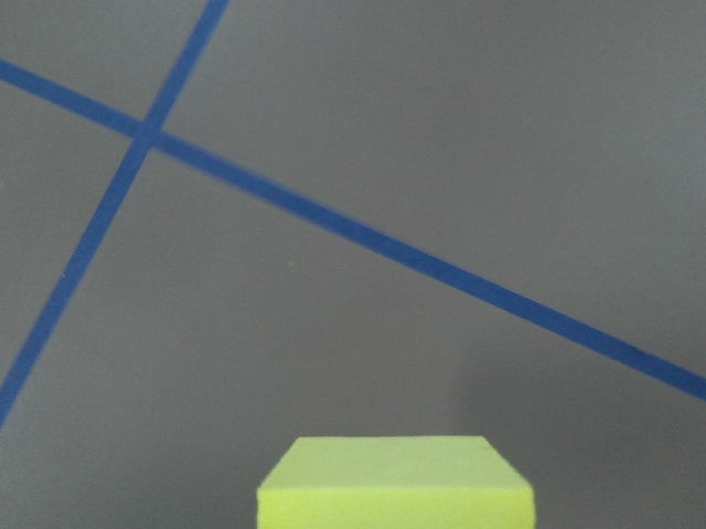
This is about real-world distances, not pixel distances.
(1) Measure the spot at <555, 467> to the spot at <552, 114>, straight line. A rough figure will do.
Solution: About 7 in.
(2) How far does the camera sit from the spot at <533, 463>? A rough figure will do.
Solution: About 9 in.
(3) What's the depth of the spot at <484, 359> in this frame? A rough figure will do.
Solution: About 9 in.
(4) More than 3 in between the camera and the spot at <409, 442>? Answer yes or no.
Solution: Yes.
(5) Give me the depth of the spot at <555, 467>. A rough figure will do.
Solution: About 9 in.
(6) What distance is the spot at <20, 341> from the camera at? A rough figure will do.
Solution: About 10 in.
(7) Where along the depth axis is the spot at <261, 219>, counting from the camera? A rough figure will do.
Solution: About 10 in.
